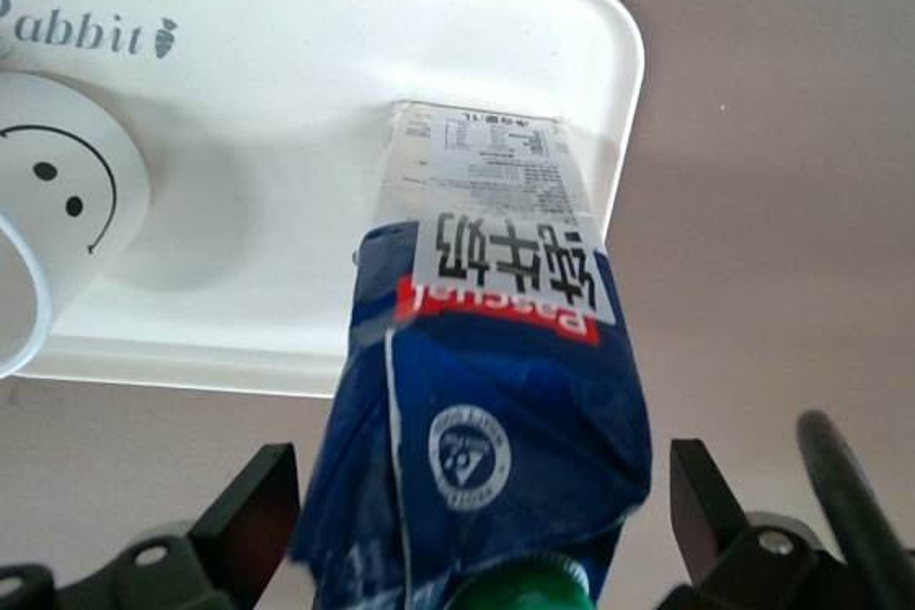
Input: tool tip to the blue milk at 490,366, distance please
Reply in plain English. Write NOT_FOUND for anything that's not in the picture.
Output: About 52 mm straight-line.
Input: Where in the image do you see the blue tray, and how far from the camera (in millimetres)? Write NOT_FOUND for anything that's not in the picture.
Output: NOT_FOUND
Input: In the wrist camera's image, what's the vertical gap between the tray at 327,23 and the gripper's pointing direction? Reply in plain English. Write NOT_FOUND for anything that's not in the picture.
Output: Go 128 mm up.
Input: What's the remaining forward stroke to the smiley cup? Reply in plain English. Write NOT_FOUND for anything that's not in the picture.
Output: Something like 47 mm.
